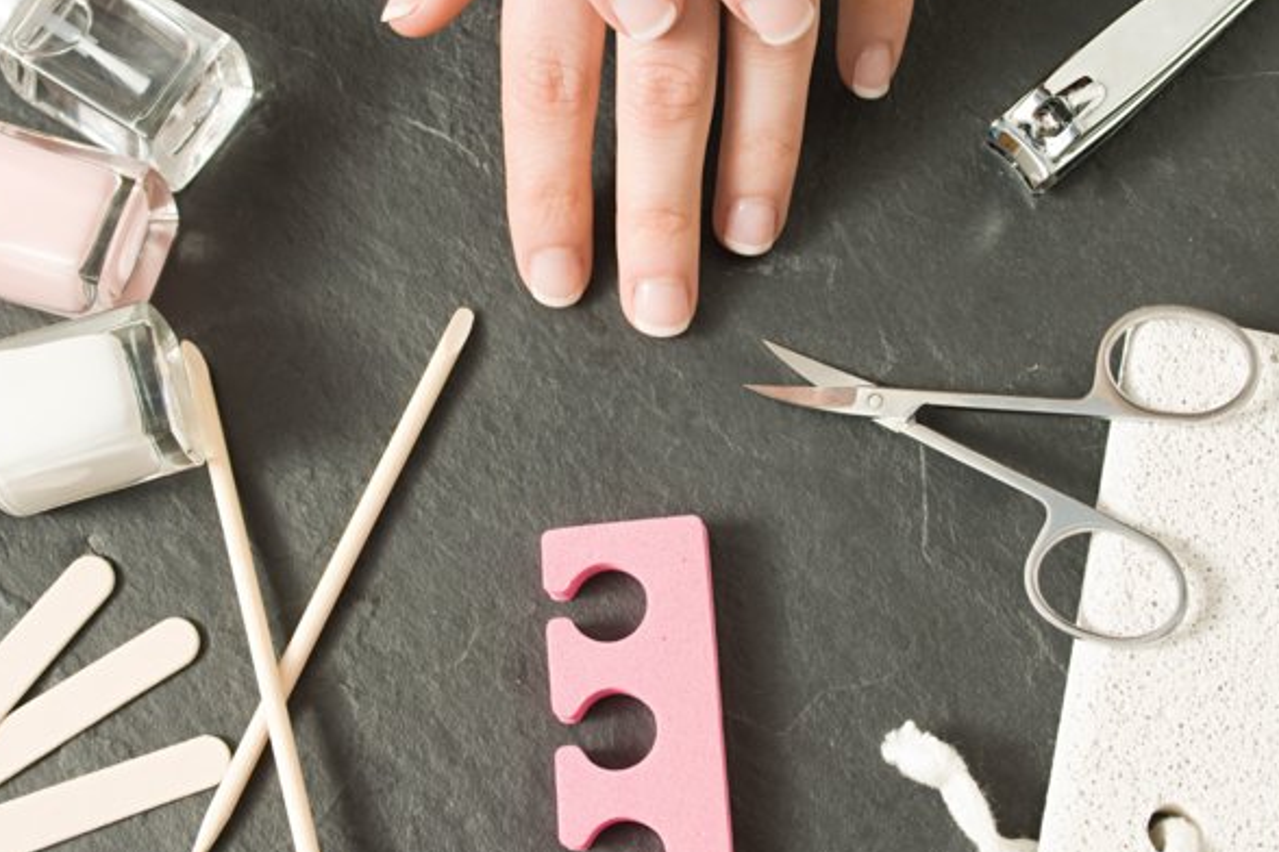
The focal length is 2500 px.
**Question:** The cuticle scissors length? Round it. Reply in plain English.
**Answer:** The span of the cuticle scissors along its longest direction is 0.09 m.

**Question:** Wider than 0.1 m? I mean the cuticle scissors.
**Answer:** No

**Question:** The wooden cuticle stick at pixel [257, 637] to the white pumice stone at pixel [1223, 655], how far? Round it. Reply in plain English.
**Answer:** The wooden cuticle stick at pixel [257, 637] and the white pumice stone at pixel [1223, 655] sit about 0.17 m from each other.

